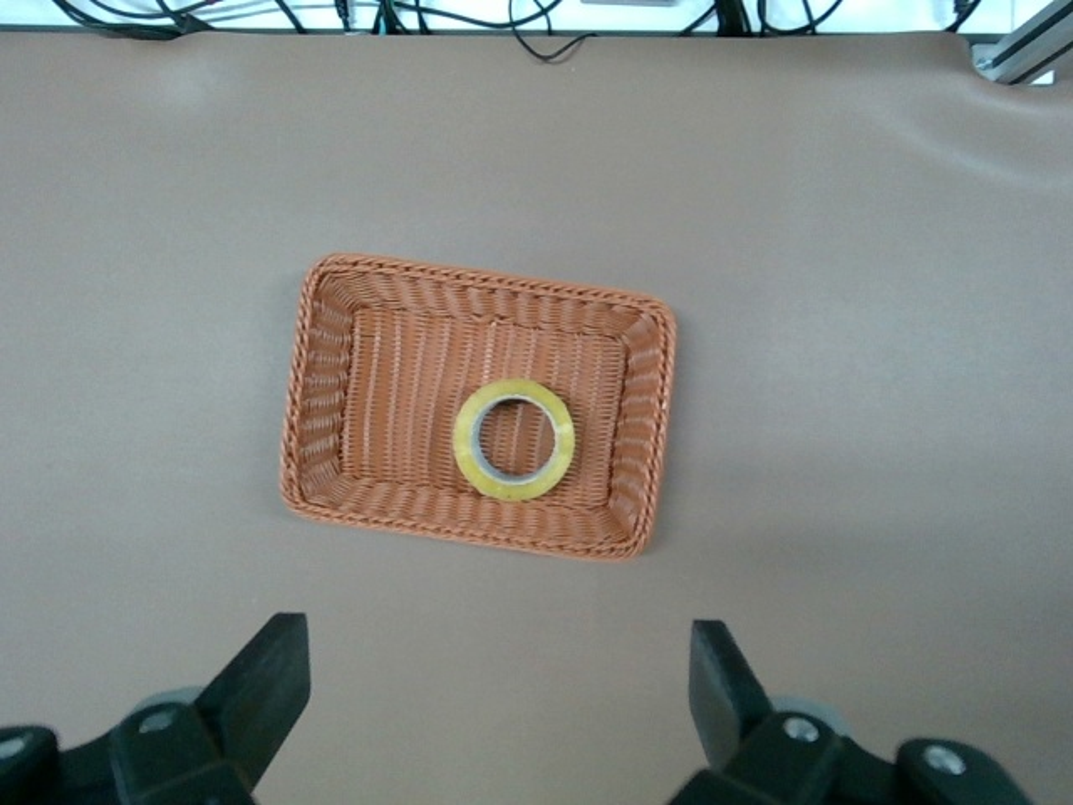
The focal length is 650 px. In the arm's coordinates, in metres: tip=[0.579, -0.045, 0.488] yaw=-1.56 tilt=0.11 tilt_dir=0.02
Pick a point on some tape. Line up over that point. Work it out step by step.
Tape: pixel (490, 482)
Where the gripper would land: (532, 488)
Error right in the image ≈ -0.039 m
Error up in the image ≈ 0.007 m
Image right, in the arm's axes = (cos(yaw), sin(yaw)) = (cos(-1.56), sin(-1.56)) = (0.011, -1.000)
Image up, in the arm's axes = (-sin(yaw), cos(yaw)) = (1.000, 0.011)
Move = error right * image right + error up * image up = -0.039 * (0.011, -1.000) + 0.007 * (1.000, 0.011) = (0.007, 0.039) m
Target = tip + move = (0.579, -0.045) + (0.007, 0.039) = (0.586, -0.006) m
Distance to move = sqrt(0.007^2 + 0.039^2) = 0.040 m
Lined up to begin with (within 0.02 m)? 0.040 >= 0.02, so no
